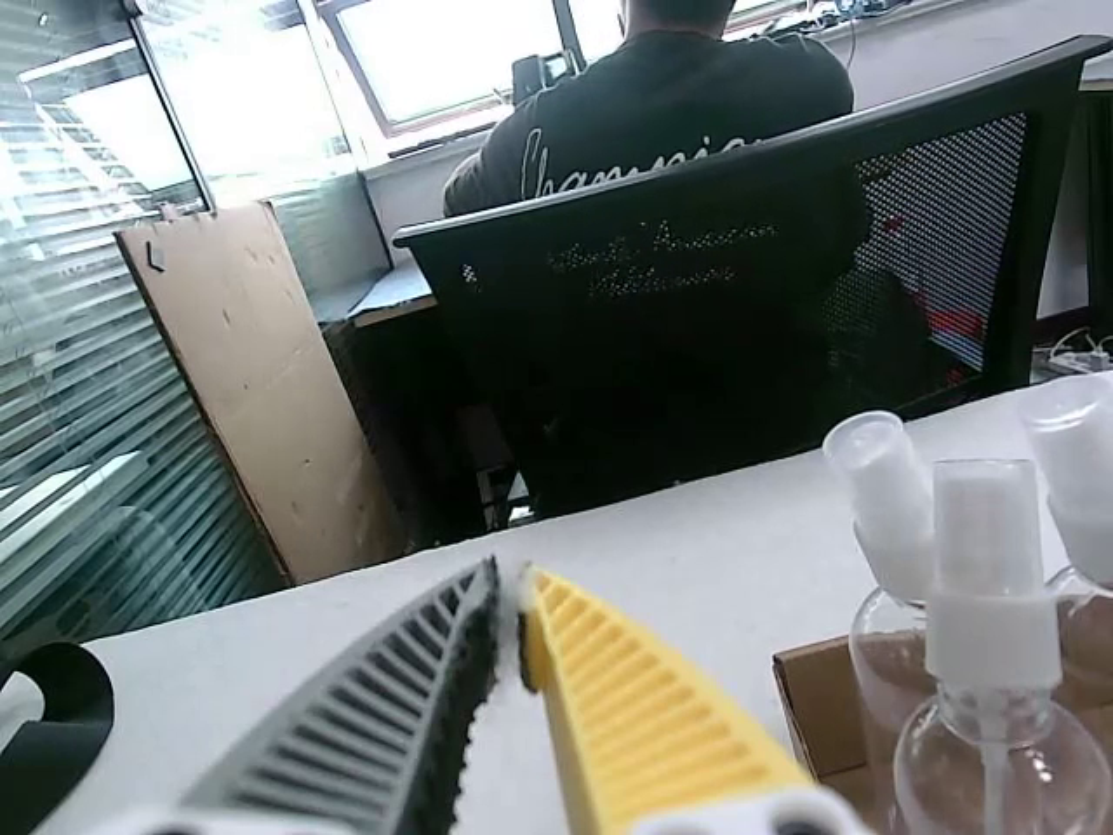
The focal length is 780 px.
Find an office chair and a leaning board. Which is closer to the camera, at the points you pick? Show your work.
Office chair: at (731, 280), depth ≈ 56.3 cm
Leaning board: at (246, 385), depth ≈ 109.8 cm
Compare the depths: 56.3 < 109.8
Closer to the camera: office chair
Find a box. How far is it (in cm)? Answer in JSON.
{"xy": [833, 694], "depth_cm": 25.8}
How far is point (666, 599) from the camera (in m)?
0.394
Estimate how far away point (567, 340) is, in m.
0.606
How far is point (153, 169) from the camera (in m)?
1.149
